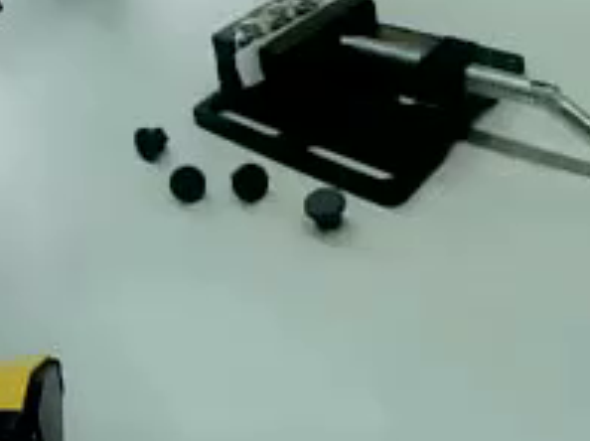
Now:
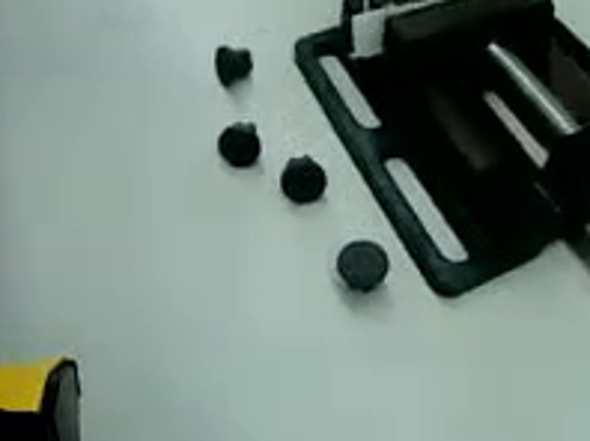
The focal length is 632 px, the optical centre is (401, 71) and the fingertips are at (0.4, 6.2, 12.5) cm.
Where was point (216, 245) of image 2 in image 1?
[196, 253]
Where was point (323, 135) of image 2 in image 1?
[245, 154]
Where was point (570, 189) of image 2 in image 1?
[448, 94]
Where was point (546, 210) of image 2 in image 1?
[437, 116]
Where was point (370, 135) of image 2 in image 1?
[281, 139]
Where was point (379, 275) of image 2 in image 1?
[339, 208]
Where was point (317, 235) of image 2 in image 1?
[275, 212]
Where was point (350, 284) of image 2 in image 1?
[319, 223]
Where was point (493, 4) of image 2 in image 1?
[330, 14]
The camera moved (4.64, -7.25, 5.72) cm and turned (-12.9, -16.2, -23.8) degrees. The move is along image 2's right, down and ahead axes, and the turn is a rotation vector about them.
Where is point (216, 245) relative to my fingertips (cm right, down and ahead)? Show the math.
Match in image 1: (196, 253)
Lens distortion: significant, but it mostly cancels in the depth
With the camera's turn undone = (196, 253) rotated by (12.9, 16.2, 23.8) degrees = (357, 49)
Parallax in y = 49 - 245 = -196 px
Pixels from centre = 49 - 71 = -22 px
Depth = (focal length * move down - pixels from centre * move ahead) / parallax = (632 * (-7.25) - (-22) * 5.72) / (-196) = (-4582 - (-125.84)) / (-196) = -4456.16 / (-196) = 22.7 cm
Right of the camera ~ -7.0 cm
Down from the camera ~ 6.6 cm
Offset = (right, down, depth) - fingertips = (-7.0, 6.6, 22.7) - (0.4, 6.2, 12.5) = (-7.4, 0.4, 10.2) cm
Between the fingers? no
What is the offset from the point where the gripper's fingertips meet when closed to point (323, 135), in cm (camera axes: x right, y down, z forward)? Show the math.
Match in image 1: (245, 154)
Lens distortion: small
With the camera's turn undone = (245, 154) rotated by (12.9, 16.2, 23.8) degrees = (432, -18)
Parallax in y = -18 - 135 = -153 px
Pixels from centre = -18 - 71 = -89 px
Depth = (focal length * move down - pixels from centre * move ahead) / parallax = (632 * (-7.25) - (-89) * 5.72) / (-153) = (-4582 - (-509.08)) / (-153) = -4072.92 / (-153) = 26.6 cm
Right of the camera = (x - centre x) * depth / focal length = (323 - 401) * 26.6 / 632 = -3.3 cm
Down from the camera = (y - centre y) * depth / focal length = (135 - 71) * 26.6 / 632 = 2.7 cm
Offset = (right, down, depth) - fingertips = (-3.3, 2.7, 26.6) - (0.4, 6.2, 12.5) = (-3.7, -3.5, 14.1) cm
Between the fingers? no
